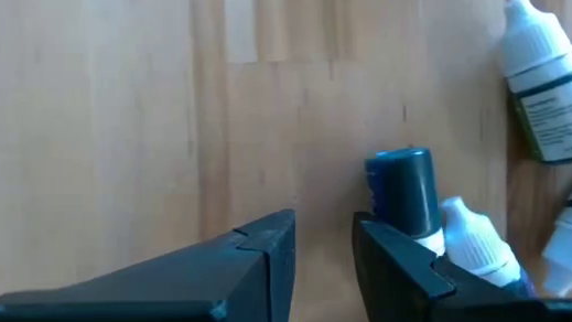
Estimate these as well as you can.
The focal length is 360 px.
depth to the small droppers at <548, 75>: 9.5 cm.
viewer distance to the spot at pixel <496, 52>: 11.0 cm.
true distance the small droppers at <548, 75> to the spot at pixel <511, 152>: 2.7 cm.
